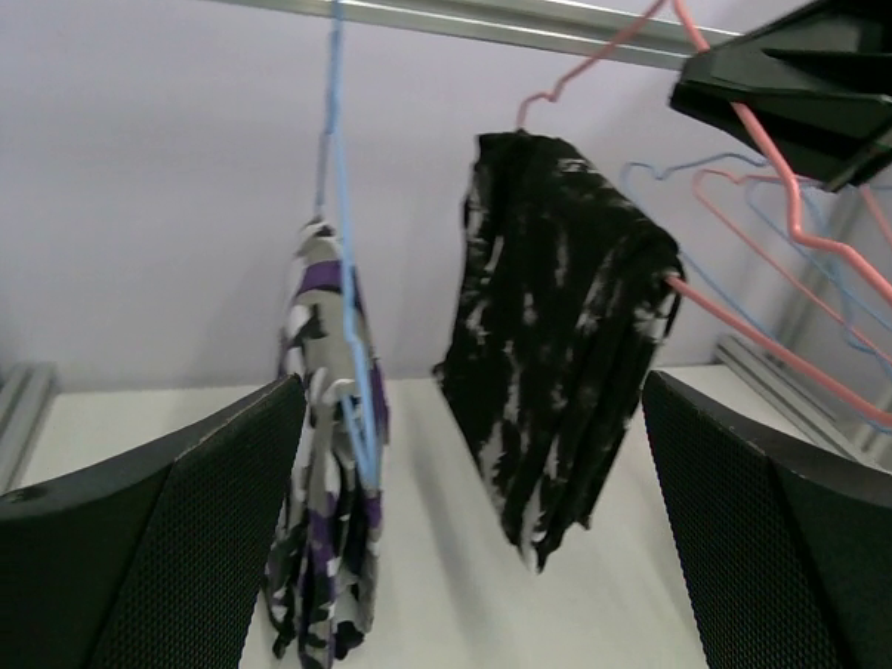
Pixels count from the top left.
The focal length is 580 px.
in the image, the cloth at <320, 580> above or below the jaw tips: below
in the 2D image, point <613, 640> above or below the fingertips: below
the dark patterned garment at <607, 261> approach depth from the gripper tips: 13 centimetres
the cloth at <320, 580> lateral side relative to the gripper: left
